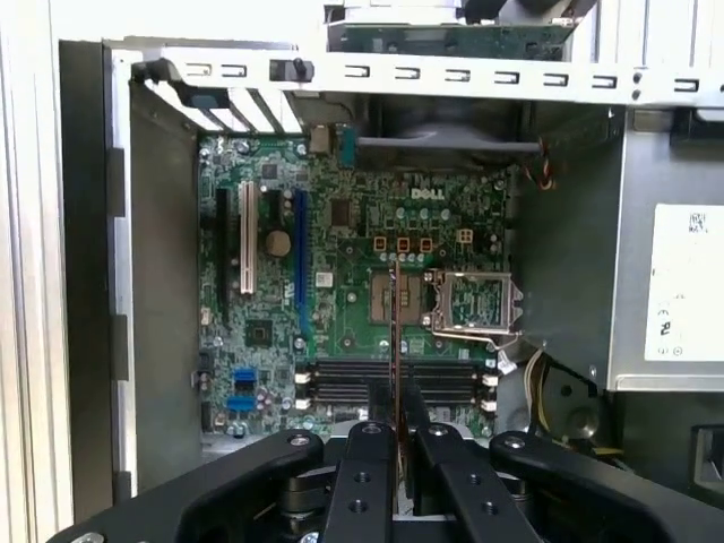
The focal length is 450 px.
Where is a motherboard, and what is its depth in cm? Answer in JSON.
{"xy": [302, 232], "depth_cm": 35.3}
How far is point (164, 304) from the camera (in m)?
0.305
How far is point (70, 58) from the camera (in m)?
0.192
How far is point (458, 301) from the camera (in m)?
0.365
